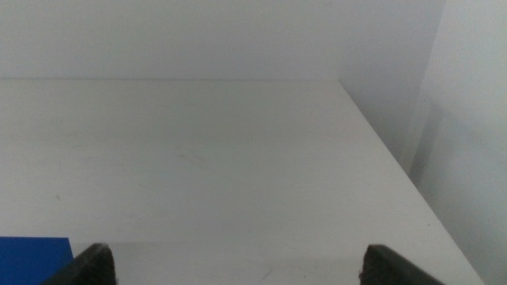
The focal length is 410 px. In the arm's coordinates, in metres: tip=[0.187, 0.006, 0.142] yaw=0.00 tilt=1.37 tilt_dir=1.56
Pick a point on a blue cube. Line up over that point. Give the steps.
Blue cube: pixel (16, 262)
Where the gripper would land: below the picture
Error right in the picture ≈ -0.125 m
Error up in the picture ≈ 0.094 m
Picture right, in the arm's axes = (cos(yaw), sin(yaw)) = (cos(0.00), sin(0.00)) = (1.000, 0.000)
Picture up, in the arm's axes = (-sin(yaw), cos(yaw)) = (0.000, 1.000)
Move = error right · picture right + error up · picture up = -0.125 · (1.000, 0.000) + 0.094 · (0.000, 1.000) = (-0.125, 0.094) m
New position = tip + move = (0.187, 0.006) + (-0.125, 0.094) = (0.062, 0.100) m
Length of the move = √((-0.125)² + 0.094²) = 0.156 m
Lined up already (within 0.02 m)? 0.156 ≥ 0.02, so no
